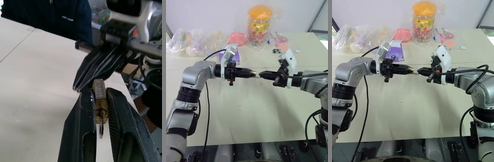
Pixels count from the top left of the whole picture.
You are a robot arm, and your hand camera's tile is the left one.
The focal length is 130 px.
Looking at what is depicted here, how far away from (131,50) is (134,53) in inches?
0.51

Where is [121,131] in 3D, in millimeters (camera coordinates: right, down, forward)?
(18, 23, 59)

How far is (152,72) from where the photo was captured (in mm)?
273

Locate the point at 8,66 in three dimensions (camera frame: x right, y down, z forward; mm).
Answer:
(-174, -35, 324)

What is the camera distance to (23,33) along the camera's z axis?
20.08 inches

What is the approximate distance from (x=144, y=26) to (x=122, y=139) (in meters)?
0.13

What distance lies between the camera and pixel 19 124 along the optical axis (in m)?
0.21

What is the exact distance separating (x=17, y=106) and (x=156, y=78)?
0.28m

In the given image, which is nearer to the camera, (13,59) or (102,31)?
(102,31)

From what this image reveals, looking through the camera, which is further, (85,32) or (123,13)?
(85,32)

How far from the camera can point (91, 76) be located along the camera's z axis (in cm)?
12.9

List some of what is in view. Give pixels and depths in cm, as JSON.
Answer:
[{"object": "blocky brass padlock", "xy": [99, 95], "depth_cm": 8.8}]

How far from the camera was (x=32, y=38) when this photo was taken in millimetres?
498

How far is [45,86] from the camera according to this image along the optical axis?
30.6 centimetres

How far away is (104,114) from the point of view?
0.09 m

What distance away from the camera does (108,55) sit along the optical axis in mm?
138

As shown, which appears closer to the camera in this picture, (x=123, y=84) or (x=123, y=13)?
(x=123, y=13)

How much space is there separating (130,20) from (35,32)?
0.51 meters
